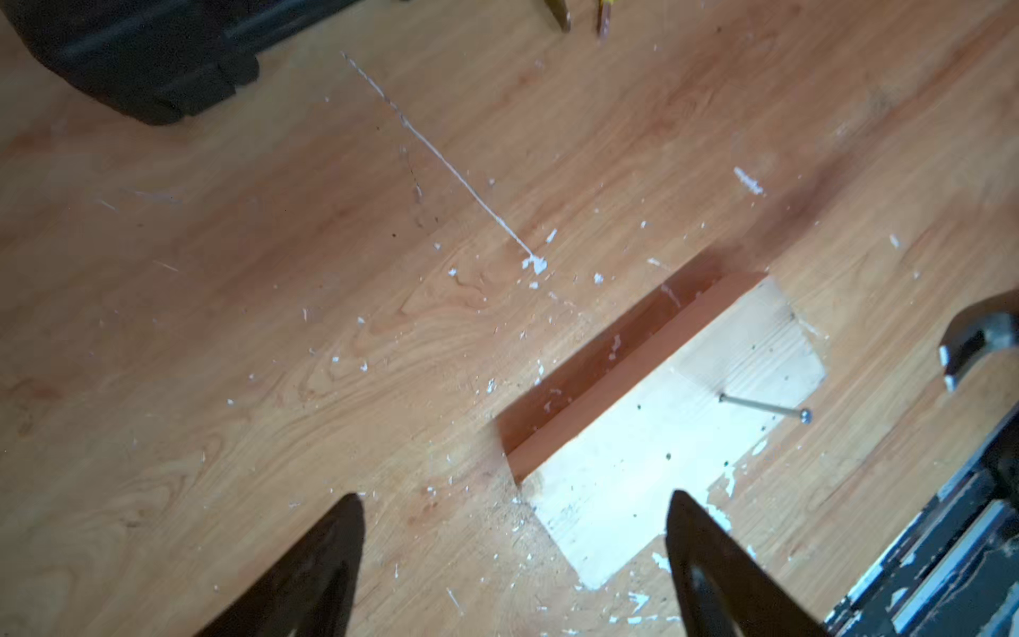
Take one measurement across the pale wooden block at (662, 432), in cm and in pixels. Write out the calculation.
Actual size ≈ 20.0 cm
Edge pixels: (546, 529), (797, 321)
Apparent size = sqrt((797 - 546)^2 + (529 - 321)^2) = 326 px
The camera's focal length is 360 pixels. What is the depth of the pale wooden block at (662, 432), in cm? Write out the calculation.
Depth = focal length * actual size / apparent size = 360 * 20.0 / 326 = 22.1 cm
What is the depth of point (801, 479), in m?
0.278
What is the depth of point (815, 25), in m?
0.282
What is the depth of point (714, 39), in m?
0.268
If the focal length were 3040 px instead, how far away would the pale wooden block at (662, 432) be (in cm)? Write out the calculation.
Depth = focal length * actual size / apparent size = 3040 * 20.0 / 326 = 186.5 cm
